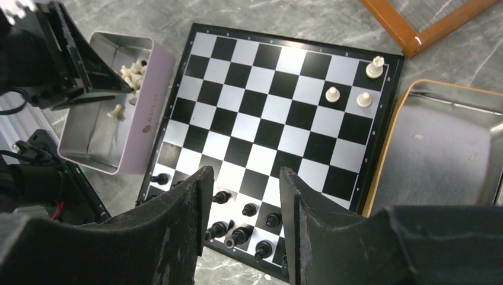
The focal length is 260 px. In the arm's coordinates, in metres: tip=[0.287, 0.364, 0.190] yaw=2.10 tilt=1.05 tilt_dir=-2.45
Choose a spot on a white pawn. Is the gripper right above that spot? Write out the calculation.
White pawn: pixel (374, 69)
Spot straight below the gripper: (288, 177)
Offset right in the picture ≈ 0.100 m
Offset up in the picture ≈ 0.117 m
Picture right, in the arm's axes = (cos(yaw), sin(yaw)) = (cos(2.10), sin(2.10)) = (-0.505, 0.863)
Picture up, in the arm's axes = (-sin(yaw), cos(yaw)) = (-0.863, -0.505)
Move = offset right · picture right + offset up · picture up = 0.100 · (-0.505, 0.863) + 0.117 · (-0.863, -0.505) = (-0.151, 0.027) m
Target = tip + move = (0.287, 0.364) + (-0.151, 0.027) = (0.136, 0.391) m
Distance to move = √((-0.151)² + 0.027²) = 0.153 m
Lined up (within 0.02 m)? 0.153 ≥ 0.02, so no
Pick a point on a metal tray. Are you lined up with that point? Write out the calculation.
Metal tray: pixel (105, 143)
Spot straight below the gripper: (288, 177)
Offset right in the picture ≈ -0.287 m
Offset up in the picture ≈ 0.052 m
Picture right, in the arm's axes = (cos(yaw), sin(yaw)) = (cos(2.10), sin(2.10)) = (-0.505, 0.863)
Picture up, in the arm's axes = (-sin(yaw), cos(yaw)) = (-0.863, -0.505)
Move = offset right · picture right + offset up · picture up = -0.287 · (-0.505, 0.863) + 0.052 · (-0.863, -0.505) = (0.100, -0.274) m
Target = tip + move = (0.287, 0.364) + (0.100, -0.274) = (0.387, 0.090) m
Distance to move = √(0.100² + (-0.274)²) = 0.292 m
Lined up (within 0.02 m)? 0.292 ≥ 0.02, so no
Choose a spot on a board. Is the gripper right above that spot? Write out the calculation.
Board: pixel (252, 122)
Spot straight below the gripper: (288, 177)
Offset right in the picture ≈ -0.044 m
Offset up in the picture ≈ 0.070 m
Picture right, in the arm's axes = (cos(yaw), sin(yaw)) = (cos(2.10), sin(2.10)) = (-0.505, 0.863)
Picture up, in the arm's axes = (-sin(yaw), cos(yaw)) = (-0.863, -0.505)
Move = offset right · picture right + offset up · picture up = -0.044 · (-0.505, 0.863) + 0.070 · (-0.863, -0.505) = (-0.038, -0.073) m
Target = tip + move = (0.287, 0.364) + (-0.038, -0.073) = (0.249, 0.291) m
Distance to move = √((-0.038)² + (-0.073)²) = 0.082 m
Lined up (within 0.02 m)? 0.082 ≥ 0.02, so no
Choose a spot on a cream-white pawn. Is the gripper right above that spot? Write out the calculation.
Cream-white pawn: pixel (363, 99)
Spot straight below the gripper: (288, 177)
Offset right in the picture ≈ 0.087 m
Offset up in the picture ≈ 0.086 m
Picture right, in the arm's axes = (cos(yaw), sin(yaw)) = (cos(2.10), sin(2.10)) = (-0.505, 0.863)
Picture up, in the arm's axes = (-sin(yaw), cos(yaw)) = (-0.863, -0.505)
Move = offset right · picture right + offset up · picture up = 0.087 · (-0.505, 0.863) + 0.086 · (-0.863, -0.505) = (-0.118, 0.032) m
Target = tip + move = (0.287, 0.364) + (-0.118, 0.032) = (0.169, 0.396) m
Distance to move = √((-0.118)² + 0.032²) = 0.122 m
Lined up (within 0.02 m)? 0.122 ≥ 0.02, so no
